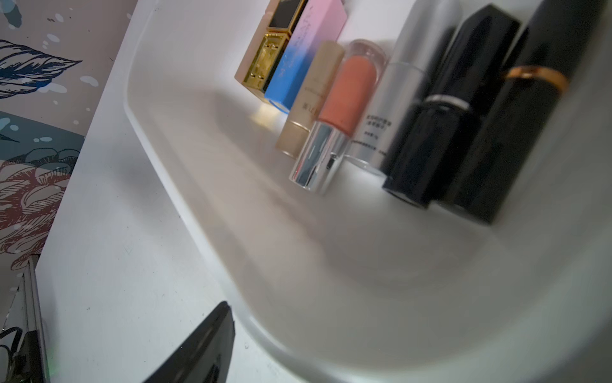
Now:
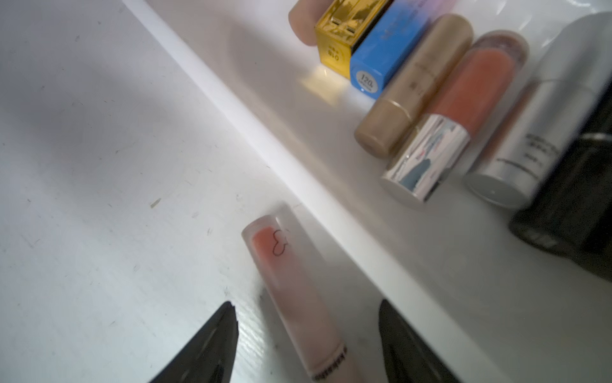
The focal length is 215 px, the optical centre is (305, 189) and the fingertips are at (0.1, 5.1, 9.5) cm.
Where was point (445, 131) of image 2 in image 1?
[324, 133]
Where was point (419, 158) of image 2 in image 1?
[307, 159]
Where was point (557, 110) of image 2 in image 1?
[393, 89]
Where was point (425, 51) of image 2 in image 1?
[309, 77]
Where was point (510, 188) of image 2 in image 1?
[363, 163]
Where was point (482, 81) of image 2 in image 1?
[344, 86]
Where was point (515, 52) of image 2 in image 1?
[368, 54]
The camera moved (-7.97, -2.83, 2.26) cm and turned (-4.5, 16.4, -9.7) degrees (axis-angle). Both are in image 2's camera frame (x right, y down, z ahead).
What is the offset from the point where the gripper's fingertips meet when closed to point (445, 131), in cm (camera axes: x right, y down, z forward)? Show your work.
In image 1: (324, 133)
Lens distortion: small
Without the rotation = (324, 133) rotated by (4.5, -16.4, 9.7) degrees = (273, 113)
Parallax in x = 273 - 445 = -172 px
Pixels from centre = 273 - 305 = -32 px
Depth = (focal length * move right - pixels from centre * move ahead) / parallax = (215 * (-7.97) - (-32) * 2.26) / (-172) = (-1713.55 - (-72.32)) / (-172) = -1641.23 / (-172) = 9.5 cm
Right of the camera ~ 6.2 cm
Down from the camera ~ -2.4 cm
From the fingertips = (right, down, depth) - fingertips = (6.2, -2.4, 9.5) - (0.1, 5.1, 9.5) = (6.1, -7.5, 0.0) cm
Would closing now pinch that exact spot? no
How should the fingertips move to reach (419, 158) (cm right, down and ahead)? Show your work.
In image 1: (307, 159)
Lens distortion: small
Without the rotation = (307, 159) rotated by (4.5, -16.4, 9.7) degrees = (251, 136)
Parallax in x = 251 - 419 = -168 px
Pixels from centre = 251 - 305 = -54 px
Depth = (focal length * move right - pixels from centre * move ahead) / parallax = (215 * (-7.97) - (-54) * 2.26) / (-168) = (-1713.55 - (-122.04)) / (-168) = -1591.51 / (-168) = 9.5 cm
Right of the camera = (x - centre x) * depth / focal length = (419 - 305) * 9.5 / 215 = 5.0 cm
Down from the camera = (y - centre y) * depth / focal length = (158 - 189) * 9.5 / 215 = -1.4 cm
From the fingertips = (right, down, depth) - fingertips = (5.0, -1.4, 9.5) - (0.1, 5.1, 9.5) = (4.9, -6.5, 0.0) cm
Would closing now pinch that exact spot? no
